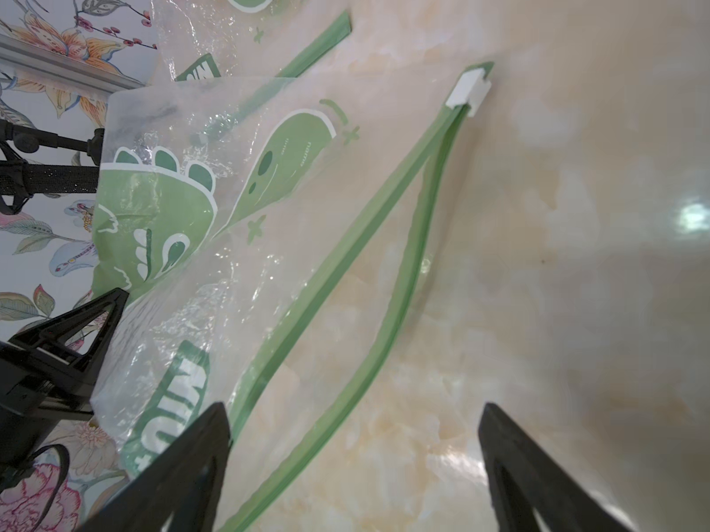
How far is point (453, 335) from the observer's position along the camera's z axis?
13.3 centimetres

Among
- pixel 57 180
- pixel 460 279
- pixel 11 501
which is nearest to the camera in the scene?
pixel 460 279

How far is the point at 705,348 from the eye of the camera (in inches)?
3.19

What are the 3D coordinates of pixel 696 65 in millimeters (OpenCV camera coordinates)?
(97, -53, 81)

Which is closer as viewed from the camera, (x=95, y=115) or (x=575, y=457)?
(x=575, y=457)

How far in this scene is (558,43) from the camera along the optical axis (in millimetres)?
104

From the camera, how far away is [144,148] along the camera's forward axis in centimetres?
25.2

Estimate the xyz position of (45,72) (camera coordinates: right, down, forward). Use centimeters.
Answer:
(-59.0, -34.6, 56.2)

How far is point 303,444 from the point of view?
0.698 ft

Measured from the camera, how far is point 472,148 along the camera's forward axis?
0.126m

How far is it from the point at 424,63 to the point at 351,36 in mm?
64

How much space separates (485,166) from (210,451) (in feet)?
0.442

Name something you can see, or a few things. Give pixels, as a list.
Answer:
- zip strip [338, 258]

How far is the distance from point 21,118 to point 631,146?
0.862 meters

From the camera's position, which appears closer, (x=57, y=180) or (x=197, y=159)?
(x=197, y=159)

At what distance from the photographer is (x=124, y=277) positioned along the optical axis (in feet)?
0.922

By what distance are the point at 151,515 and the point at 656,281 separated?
141 millimetres

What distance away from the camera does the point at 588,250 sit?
0.099 meters
